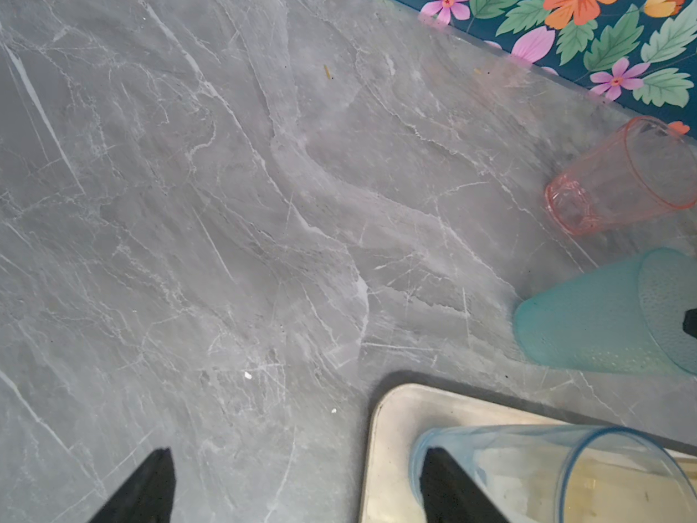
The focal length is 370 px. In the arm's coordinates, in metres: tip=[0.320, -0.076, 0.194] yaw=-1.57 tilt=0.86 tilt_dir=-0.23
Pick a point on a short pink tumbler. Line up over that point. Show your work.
Short pink tumbler: pixel (635, 179)
Spot straight below the gripper: (232, 432)
Gap right in the picture ≈ 0.307 m
Gap up in the picture ≈ 0.177 m
Picture right, in the arm's axes = (cos(yaw), sin(yaw)) = (cos(-1.57), sin(-1.57)) = (0.001, -1.000)
Picture up, in the arm's axes = (-sin(yaw), cos(yaw)) = (1.000, 0.001)
Move = gap right · picture right + gap up · picture up = 0.307 · (0.001, -1.000) + 0.177 · (1.000, 0.001) = (0.177, -0.307) m
Goal = tip + move = (0.320, -0.076) + (0.177, -0.307) = (0.497, -0.383) m
Length of the move = √(0.177² + (-0.307)²) = 0.354 m
Lined up to begin with (within 0.02 m)? 0.354 ≥ 0.02, so no
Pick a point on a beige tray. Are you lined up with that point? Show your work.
Beige tray: pixel (418, 408)
Spot straight below the gripper: (232, 432)
Gap right in the picture ≈ 0.144 m
Gap up in the picture ≈ 0.014 m
Picture right, in the arm's axes = (cos(yaw), sin(yaw)) = (cos(-1.57), sin(-1.57)) = (0.001, -1.000)
Picture up, in the arm's axes = (-sin(yaw), cos(yaw)) = (1.000, 0.001)
Move = gap right · picture right + gap up · picture up = 0.144 · (0.001, -1.000) + 0.014 · (1.000, 0.001) = (0.014, -0.144) m
Goal = tip + move = (0.320, -0.076) + (0.014, -0.144) = (0.334, -0.220) m
Length of the move = √(0.014² + (-0.144)²) = 0.145 m
Lined up (within 0.02 m)? 0.145 ≥ 0.02, so no
